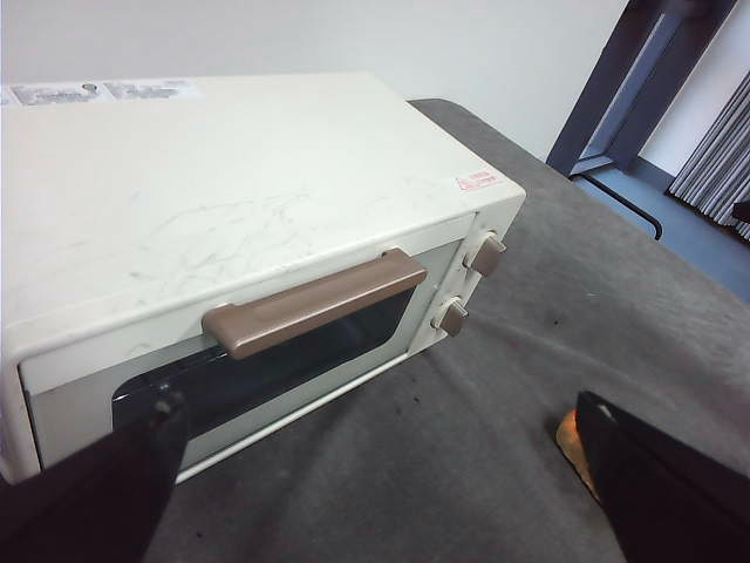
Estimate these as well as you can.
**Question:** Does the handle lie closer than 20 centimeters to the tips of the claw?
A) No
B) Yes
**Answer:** B)

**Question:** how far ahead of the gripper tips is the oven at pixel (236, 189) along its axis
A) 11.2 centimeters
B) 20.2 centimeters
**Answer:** B)

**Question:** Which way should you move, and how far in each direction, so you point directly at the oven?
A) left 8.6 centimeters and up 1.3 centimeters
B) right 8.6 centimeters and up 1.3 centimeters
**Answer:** A)

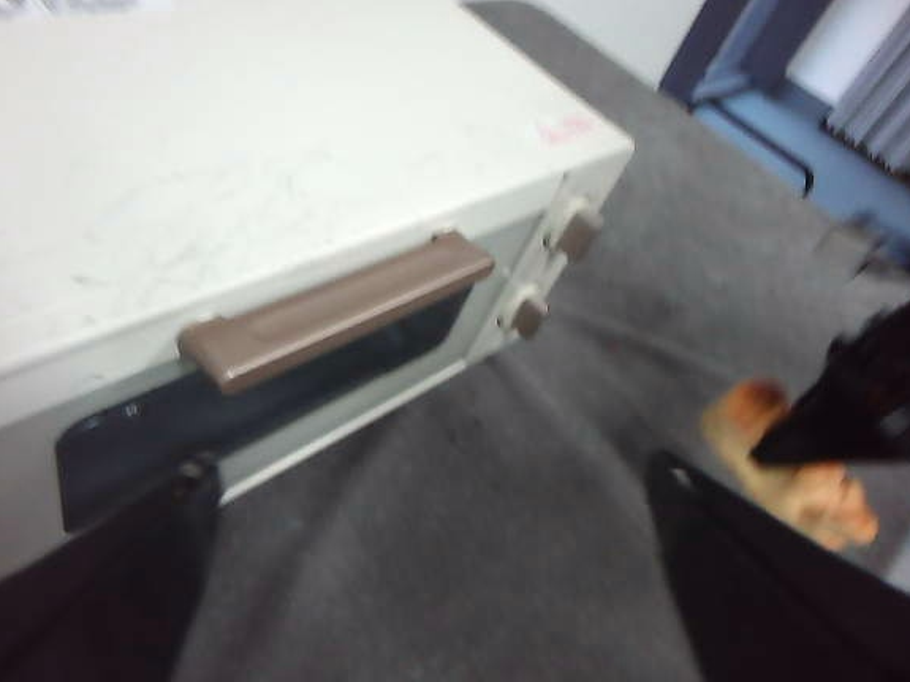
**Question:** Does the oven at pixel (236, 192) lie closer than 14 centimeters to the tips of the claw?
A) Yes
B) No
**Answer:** B)

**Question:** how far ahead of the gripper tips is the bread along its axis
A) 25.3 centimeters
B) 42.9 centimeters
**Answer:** A)

